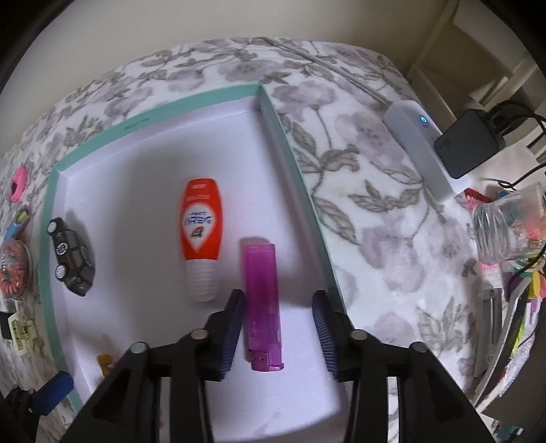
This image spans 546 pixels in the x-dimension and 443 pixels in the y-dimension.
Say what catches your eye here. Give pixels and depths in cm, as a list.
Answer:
- purple lighter [262, 306]: 11.9 cm

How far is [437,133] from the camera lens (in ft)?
0.493

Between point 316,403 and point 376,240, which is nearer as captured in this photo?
point 316,403

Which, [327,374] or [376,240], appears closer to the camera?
[327,374]

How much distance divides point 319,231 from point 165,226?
10.5 cm

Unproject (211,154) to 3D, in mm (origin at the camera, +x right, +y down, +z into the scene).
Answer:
(-52, -68, 151)

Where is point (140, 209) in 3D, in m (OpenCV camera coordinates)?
(-0.105, -0.023, 0.136)

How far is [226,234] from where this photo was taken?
13.8 cm

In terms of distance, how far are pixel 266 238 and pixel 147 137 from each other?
0.483 feet

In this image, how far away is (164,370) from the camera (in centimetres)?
6.1

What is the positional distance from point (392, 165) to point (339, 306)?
0.141m

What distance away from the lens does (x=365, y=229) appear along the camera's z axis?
0.149 meters

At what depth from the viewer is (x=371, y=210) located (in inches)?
6.04

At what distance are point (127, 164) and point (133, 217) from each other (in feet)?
0.187

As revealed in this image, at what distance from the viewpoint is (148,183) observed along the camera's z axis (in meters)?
0.142

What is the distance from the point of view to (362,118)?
17.9 cm

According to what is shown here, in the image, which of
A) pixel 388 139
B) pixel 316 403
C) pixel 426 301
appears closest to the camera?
pixel 316 403

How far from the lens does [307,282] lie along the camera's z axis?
0.441 feet
